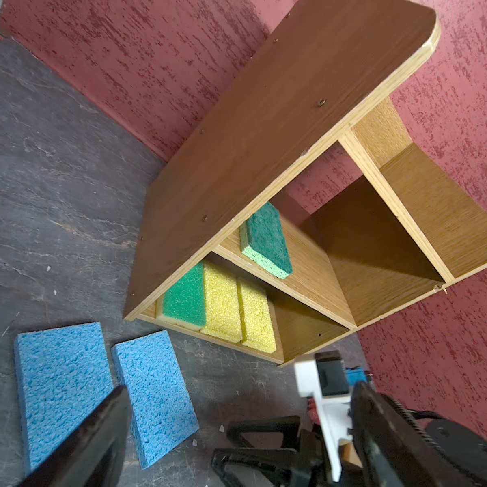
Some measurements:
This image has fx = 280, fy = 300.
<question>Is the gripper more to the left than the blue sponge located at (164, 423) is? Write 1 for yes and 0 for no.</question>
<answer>0</answer>
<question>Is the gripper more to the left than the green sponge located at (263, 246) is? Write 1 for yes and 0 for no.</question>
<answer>1</answer>
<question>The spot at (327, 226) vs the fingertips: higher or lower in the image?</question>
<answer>higher</answer>
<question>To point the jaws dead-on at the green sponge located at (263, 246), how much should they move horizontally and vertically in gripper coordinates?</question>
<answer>right: 1.2 in / down: 2.3 in</answer>
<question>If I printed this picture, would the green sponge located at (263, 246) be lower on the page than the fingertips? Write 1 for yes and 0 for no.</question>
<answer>0</answer>
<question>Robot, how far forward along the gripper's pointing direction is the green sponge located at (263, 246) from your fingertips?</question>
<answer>about 8.6 in</answer>
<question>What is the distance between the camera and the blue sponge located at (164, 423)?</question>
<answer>about 12.3 in</answer>
